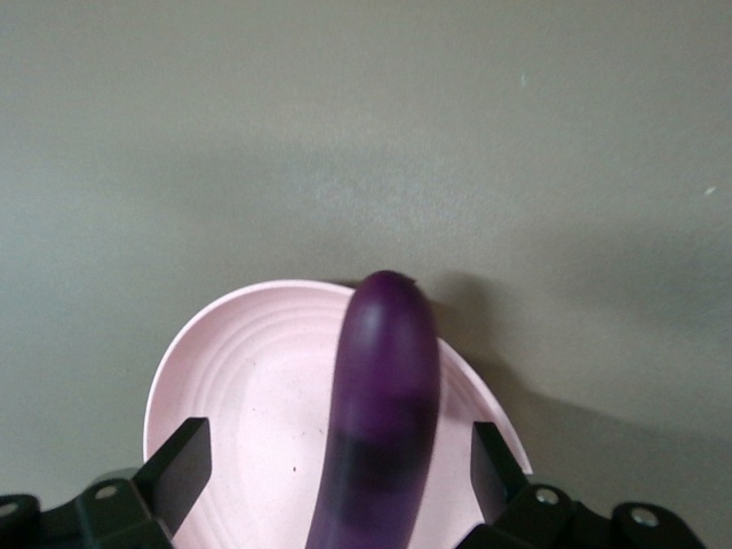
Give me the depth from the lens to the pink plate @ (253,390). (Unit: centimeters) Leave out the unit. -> 22.4
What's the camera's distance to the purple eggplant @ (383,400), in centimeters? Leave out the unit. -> 14.1
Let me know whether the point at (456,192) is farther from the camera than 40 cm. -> No
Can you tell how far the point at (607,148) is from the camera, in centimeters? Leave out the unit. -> 16.2
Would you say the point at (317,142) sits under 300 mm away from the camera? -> Yes
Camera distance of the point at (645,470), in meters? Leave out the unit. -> 0.167
